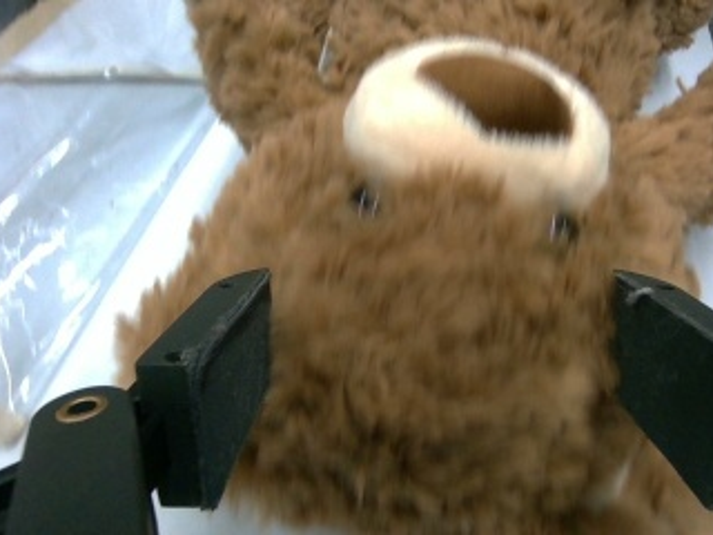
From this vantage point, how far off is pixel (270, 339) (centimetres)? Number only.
9.2
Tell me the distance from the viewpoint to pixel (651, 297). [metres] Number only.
0.080
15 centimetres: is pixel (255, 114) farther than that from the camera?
Yes.
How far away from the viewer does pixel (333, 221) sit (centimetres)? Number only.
10.0
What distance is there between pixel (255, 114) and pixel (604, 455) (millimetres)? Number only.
162
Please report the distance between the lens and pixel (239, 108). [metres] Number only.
0.189
